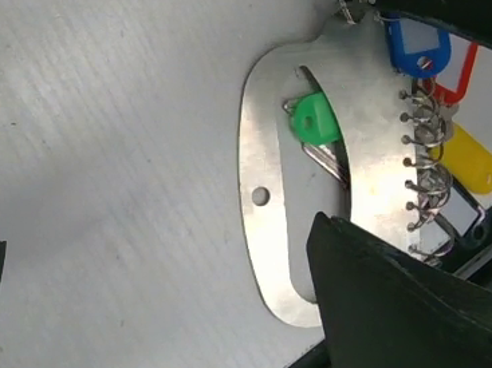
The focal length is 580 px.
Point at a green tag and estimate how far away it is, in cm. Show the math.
Location: (315, 126)
Endpoints: (303, 97), (322, 145)
Size in the image = sqrt((322 - 303)**2 + (145 - 97)**2) = 52 px
Actual size ~ 2.2 cm
Depth = focal length * actual size / size in the image = 580 * 2.2 / 52 = 24.5 cm
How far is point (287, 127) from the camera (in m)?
0.245
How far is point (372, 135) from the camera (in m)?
0.259
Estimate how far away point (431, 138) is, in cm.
26.8
